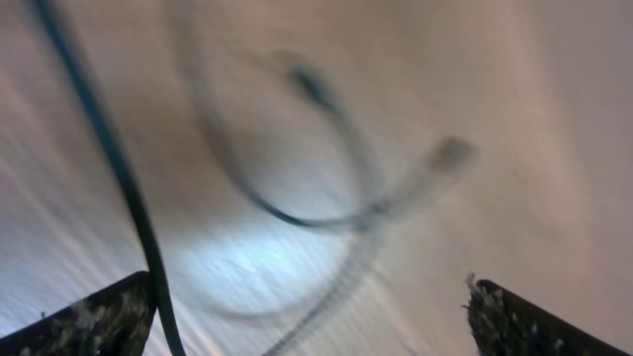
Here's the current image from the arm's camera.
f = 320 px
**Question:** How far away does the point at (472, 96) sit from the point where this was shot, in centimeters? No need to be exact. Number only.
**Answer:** 28

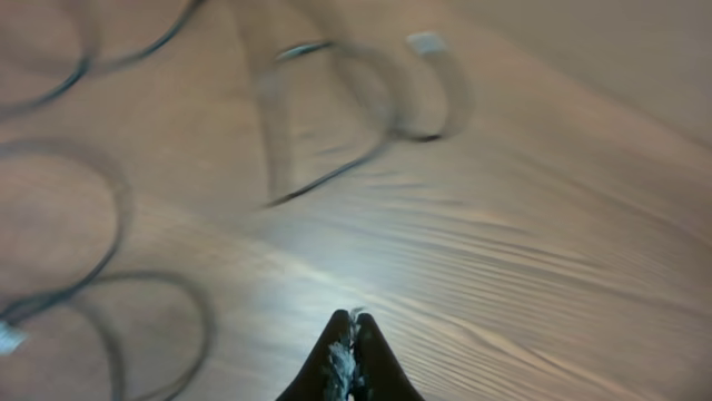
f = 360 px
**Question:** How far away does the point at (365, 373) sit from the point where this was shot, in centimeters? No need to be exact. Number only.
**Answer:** 6

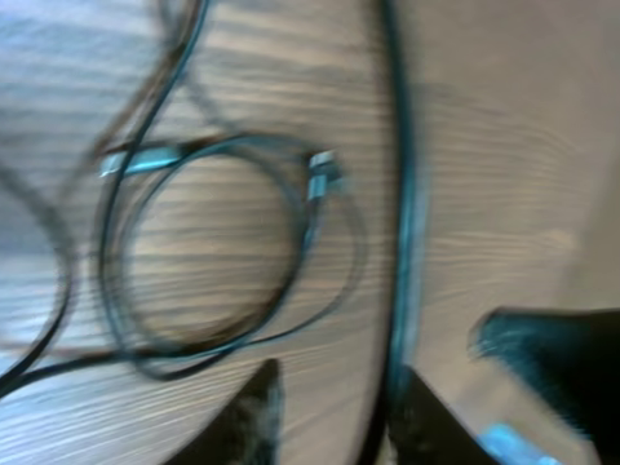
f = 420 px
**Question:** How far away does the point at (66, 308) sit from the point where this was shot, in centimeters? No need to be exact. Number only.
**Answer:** 19

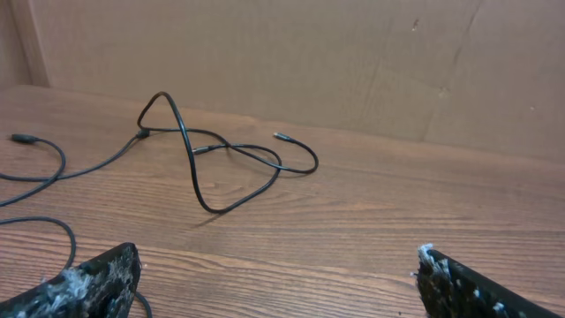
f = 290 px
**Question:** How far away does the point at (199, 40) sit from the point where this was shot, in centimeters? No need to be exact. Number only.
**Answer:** 55

